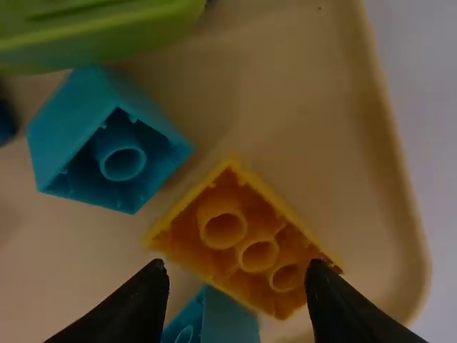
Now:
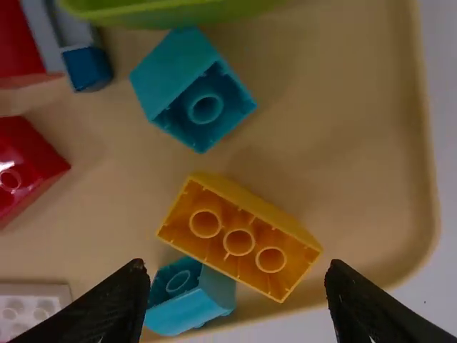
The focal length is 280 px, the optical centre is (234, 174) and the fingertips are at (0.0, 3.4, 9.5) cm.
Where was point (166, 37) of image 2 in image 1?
[65, 81]
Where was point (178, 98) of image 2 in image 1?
[75, 158]
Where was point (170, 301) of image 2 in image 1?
out of view
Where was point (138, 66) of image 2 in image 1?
[31, 120]
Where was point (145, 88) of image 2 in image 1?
[38, 148]
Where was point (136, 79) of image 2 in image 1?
[30, 137]
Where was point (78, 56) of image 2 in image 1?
out of view
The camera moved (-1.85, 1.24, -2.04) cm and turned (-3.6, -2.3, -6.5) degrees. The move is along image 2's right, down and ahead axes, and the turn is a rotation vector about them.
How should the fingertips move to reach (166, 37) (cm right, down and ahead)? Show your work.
In image 1: (65, 81)
Lens distortion: small
Corrected for the turn = (65, 81) rotated by (3.6, 2.3, 6.5) degrees = (88, 45)
Disparity in x = 88 - 166 = -78 px
Pixels from centre = 88 - 234 = -146 px
Depth = (focal length · move right - pixels from centre · move ahead) / disparity = (280 · (-1.85) - (-146) · (-2.04)) / (-78) = (-518 - 297.84) / (-78) = -815.84 / (-78) = 10.5 cm
Right of the camera = (x - centre x) · depth / focal length = (166 - 234) · 10.5 / 280 = -2.5 cm
Down from the camera = (y - centre y) · depth / focal length = (37 - 174) · 10.5 / 280 = -5.1 cm
Offset = (right, down, depth) - fingertips = (-2.5, -5.1, 10.5) - (0.0, 3.4, 9.5) = (-2.5, -8.5, 1.0) cm
Between the fingers? no
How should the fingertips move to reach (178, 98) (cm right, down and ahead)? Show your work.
In image 1: (75, 158)
Lens distortion: small
Corrected for the turn = (75, 158) rotated by (3.6, 2.3, 6.5) degrees = (92, 124)
Disparity in x = 92 - 178 = -86 px
Pixels from centre = 92 - 234 = -142 px
Depth = (focal length · move right - pixels from centre · move ahead) / disparity = (280 · (-1.85) - (-142) · (-2.04)) / (-86) = (-518 - 289.68) / (-86) = -807.68 / (-86) = 9.4 cm
Right of the camera = (x - centre x) · depth / focal length = (178 - 234) · 9.4 / 280 = -1.9 cm
Down from the camera = (y - centre y) · depth / focal length = (98 - 174) · 9.4 / 280 = -2.6 cm
Offset = (right, down, depth) - fingertips = (-1.9, -2.6, 9.4) - (0.0, 3.4, 9.5) = (-1.9, -6.0, -0.1) cm
Between the fingers? no
